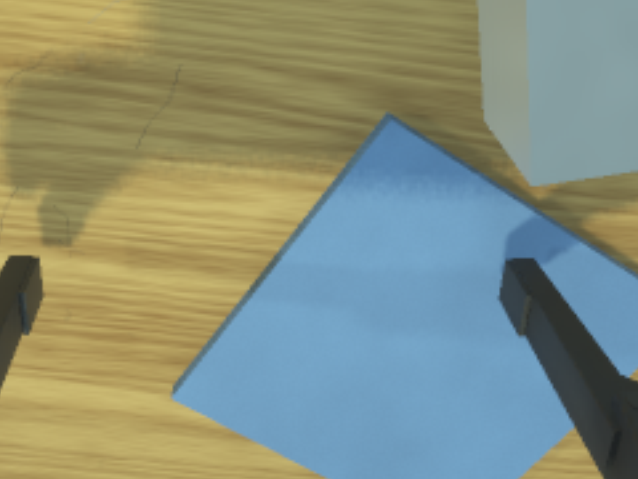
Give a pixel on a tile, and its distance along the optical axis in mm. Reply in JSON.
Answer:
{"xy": [413, 333], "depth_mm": 200}

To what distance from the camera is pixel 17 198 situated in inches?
7.08

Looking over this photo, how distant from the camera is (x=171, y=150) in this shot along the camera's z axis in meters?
0.177

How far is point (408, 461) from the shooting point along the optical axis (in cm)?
22.1

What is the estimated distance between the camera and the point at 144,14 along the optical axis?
0.161 m

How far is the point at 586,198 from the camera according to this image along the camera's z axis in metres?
0.191

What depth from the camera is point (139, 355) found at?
8.03 inches

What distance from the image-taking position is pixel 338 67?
17.0 centimetres

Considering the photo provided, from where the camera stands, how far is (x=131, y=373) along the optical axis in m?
0.207
